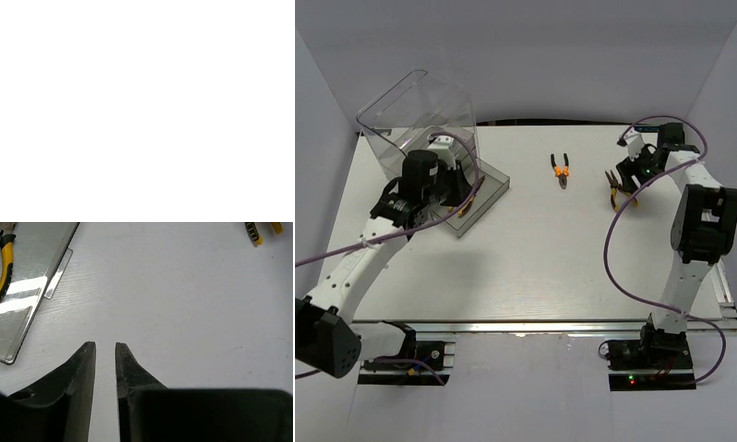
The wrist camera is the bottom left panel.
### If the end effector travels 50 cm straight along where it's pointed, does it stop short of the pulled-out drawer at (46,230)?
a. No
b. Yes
a.

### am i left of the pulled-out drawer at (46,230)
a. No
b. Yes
a.

